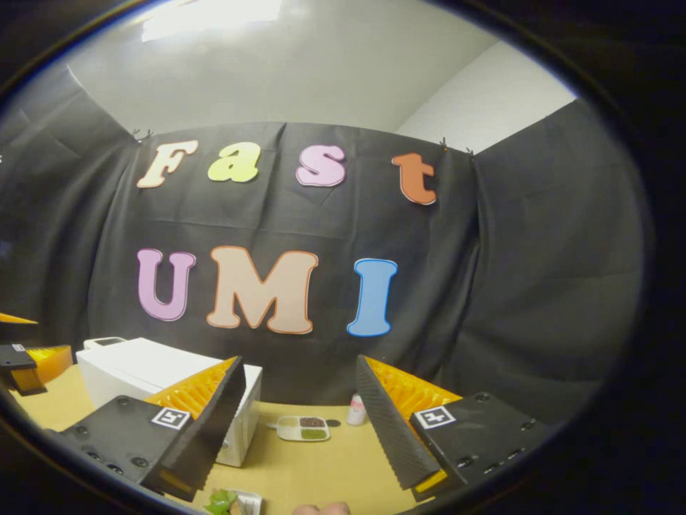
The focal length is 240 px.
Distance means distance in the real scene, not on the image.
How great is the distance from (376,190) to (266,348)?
81.8 cm

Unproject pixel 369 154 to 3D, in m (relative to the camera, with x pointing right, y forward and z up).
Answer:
(0.138, 0.966, 0.533)

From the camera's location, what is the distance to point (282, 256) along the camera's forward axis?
31.55 inches

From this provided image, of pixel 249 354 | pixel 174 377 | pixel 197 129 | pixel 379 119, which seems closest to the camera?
pixel 174 377

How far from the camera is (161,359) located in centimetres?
42.3

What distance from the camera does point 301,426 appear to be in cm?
55.6

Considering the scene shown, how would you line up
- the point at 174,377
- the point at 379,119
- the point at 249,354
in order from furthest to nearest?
the point at 379,119, the point at 249,354, the point at 174,377

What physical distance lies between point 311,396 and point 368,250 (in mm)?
678

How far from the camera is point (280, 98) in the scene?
149.2 cm

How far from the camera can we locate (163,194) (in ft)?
2.445

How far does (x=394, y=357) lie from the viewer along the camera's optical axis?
31.96 inches

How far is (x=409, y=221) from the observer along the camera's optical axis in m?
0.925

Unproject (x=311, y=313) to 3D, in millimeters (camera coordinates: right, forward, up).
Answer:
(-108, 785, -224)

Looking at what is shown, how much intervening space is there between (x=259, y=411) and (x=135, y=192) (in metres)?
1.205

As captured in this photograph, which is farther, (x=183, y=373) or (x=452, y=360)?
(x=452, y=360)

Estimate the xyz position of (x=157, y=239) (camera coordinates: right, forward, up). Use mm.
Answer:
(-742, 708, 87)

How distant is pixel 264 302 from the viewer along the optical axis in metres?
0.755

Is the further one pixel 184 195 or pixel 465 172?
pixel 465 172

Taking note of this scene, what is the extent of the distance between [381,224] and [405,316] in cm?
41.6

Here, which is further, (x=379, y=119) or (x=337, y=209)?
(x=379, y=119)

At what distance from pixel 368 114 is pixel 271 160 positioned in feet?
5.295

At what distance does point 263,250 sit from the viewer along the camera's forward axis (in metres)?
0.794

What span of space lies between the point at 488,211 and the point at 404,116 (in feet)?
5.514
